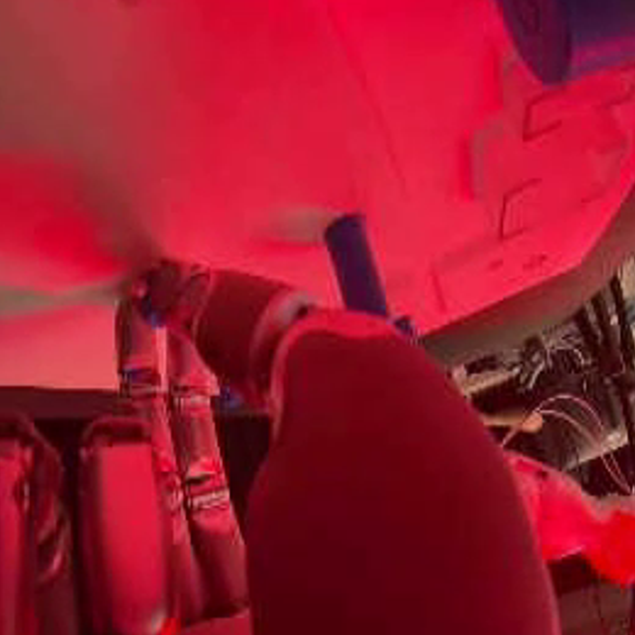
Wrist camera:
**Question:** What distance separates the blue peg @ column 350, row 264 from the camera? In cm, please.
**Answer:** 12.2 centimeters, roughly.

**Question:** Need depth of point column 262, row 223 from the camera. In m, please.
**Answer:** Roughly 0.134 meters.

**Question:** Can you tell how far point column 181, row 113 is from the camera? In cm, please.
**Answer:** 8.2 centimeters from the camera.

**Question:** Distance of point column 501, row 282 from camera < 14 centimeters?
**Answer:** No.

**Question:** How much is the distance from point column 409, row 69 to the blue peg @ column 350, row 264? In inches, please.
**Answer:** Roughly 2.2 inches in a straight line.

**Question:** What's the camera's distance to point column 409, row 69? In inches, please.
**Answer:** It's about 3.8 inches away.

